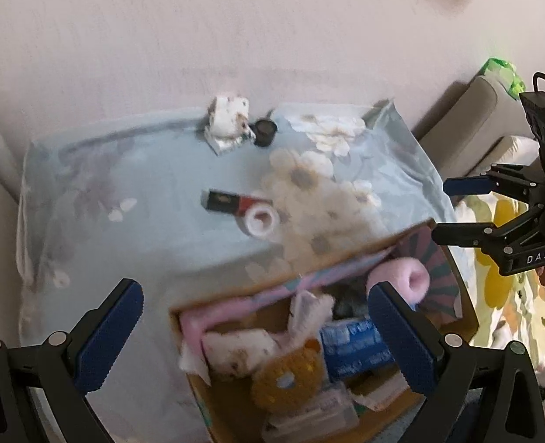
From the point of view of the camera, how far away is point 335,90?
0.410 metres

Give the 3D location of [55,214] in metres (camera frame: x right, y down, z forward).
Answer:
(-0.279, -0.007, 0.265)

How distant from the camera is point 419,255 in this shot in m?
0.314

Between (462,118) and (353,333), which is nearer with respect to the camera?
(353,333)

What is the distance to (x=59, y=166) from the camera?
0.943ft

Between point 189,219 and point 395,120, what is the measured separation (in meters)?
0.443

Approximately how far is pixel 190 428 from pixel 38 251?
28.3 cm

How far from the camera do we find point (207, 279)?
0.302 m

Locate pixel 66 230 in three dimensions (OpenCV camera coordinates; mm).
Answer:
(-260, 14, 269)

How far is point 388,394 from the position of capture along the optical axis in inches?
8.94

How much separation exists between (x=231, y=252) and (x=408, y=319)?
265 millimetres

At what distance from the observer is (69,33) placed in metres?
0.173

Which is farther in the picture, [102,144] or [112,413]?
[102,144]

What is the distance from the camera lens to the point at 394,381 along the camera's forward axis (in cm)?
24.0

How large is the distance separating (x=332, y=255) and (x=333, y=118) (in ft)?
0.820

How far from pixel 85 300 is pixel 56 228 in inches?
4.04

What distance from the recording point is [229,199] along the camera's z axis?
1.078ft

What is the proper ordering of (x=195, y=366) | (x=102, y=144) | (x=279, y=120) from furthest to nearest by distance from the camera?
(x=279, y=120) > (x=102, y=144) > (x=195, y=366)

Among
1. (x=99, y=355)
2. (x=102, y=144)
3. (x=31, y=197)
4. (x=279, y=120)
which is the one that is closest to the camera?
(x=99, y=355)

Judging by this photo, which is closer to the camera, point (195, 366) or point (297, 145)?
point (195, 366)

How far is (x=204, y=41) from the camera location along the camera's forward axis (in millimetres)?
263

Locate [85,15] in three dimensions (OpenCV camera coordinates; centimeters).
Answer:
(-19.1, -21.5, 16.6)

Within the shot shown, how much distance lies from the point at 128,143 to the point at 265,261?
25.8 centimetres
